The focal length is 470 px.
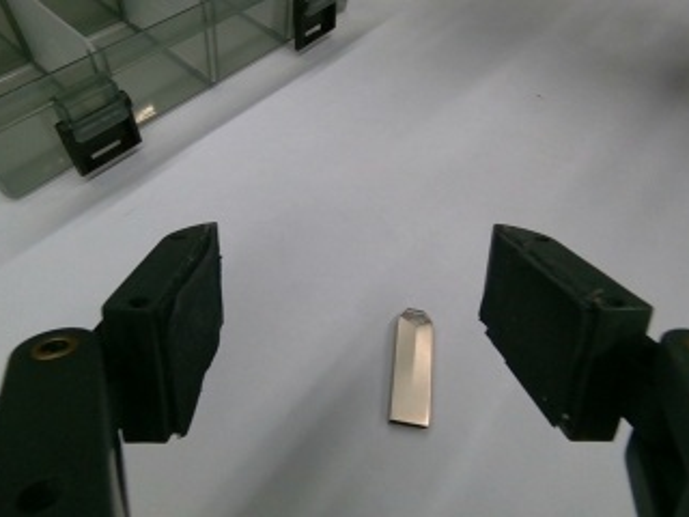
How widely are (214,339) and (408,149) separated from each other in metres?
0.14

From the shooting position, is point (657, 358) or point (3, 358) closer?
point (657, 358)

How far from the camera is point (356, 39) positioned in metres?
0.24

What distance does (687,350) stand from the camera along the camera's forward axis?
6.9cm

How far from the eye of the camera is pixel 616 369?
0.247ft

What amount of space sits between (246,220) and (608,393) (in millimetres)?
130

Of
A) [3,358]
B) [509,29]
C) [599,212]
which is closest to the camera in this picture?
[3,358]

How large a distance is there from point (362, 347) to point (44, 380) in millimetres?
107

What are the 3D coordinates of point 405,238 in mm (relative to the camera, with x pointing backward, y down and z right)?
(-181, -8, 23)

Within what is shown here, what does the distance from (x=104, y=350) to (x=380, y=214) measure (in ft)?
0.43

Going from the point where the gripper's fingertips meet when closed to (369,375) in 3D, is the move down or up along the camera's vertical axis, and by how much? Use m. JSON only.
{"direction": "down", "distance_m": 0.031}

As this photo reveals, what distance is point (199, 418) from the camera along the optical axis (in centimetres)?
13.5

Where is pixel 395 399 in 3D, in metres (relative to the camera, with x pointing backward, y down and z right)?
(-0.144, 0.043, 0.015)

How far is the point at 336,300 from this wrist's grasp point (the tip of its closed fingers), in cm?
5.0

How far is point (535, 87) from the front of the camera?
245 millimetres

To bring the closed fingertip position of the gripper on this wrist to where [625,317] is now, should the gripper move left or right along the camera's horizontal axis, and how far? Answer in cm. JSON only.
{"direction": "right", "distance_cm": 3.7}

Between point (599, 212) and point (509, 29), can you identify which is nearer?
point (599, 212)

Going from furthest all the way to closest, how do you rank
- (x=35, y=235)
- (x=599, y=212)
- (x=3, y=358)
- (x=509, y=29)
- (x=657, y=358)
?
1. (x=509, y=29)
2. (x=599, y=212)
3. (x=35, y=235)
4. (x=3, y=358)
5. (x=657, y=358)

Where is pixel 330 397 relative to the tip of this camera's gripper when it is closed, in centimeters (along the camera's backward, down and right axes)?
(-3.1, 3.7, -1.0)

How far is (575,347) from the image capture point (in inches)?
3.00

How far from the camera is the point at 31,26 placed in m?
0.17

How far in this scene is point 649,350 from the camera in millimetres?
73

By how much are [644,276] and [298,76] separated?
17.3 centimetres

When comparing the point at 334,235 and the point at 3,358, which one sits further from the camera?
the point at 334,235

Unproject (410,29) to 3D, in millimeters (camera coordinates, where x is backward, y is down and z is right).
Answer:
(-255, -125, 35)

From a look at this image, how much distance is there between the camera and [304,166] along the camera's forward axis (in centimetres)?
19.2

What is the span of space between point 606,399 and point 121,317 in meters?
0.08
